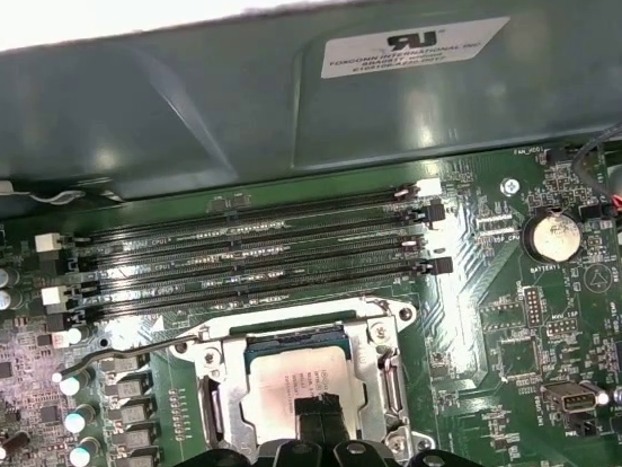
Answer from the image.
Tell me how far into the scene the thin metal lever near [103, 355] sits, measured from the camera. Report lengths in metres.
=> 0.18m or so.
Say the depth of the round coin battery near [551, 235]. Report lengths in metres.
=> The depth is 0.19m.
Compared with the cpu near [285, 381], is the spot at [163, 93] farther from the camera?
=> No.
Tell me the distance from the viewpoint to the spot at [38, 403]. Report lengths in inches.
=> Roughly 7in from the viewpoint.
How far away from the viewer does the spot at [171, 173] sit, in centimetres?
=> About 16cm.
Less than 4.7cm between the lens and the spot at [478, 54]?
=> No.
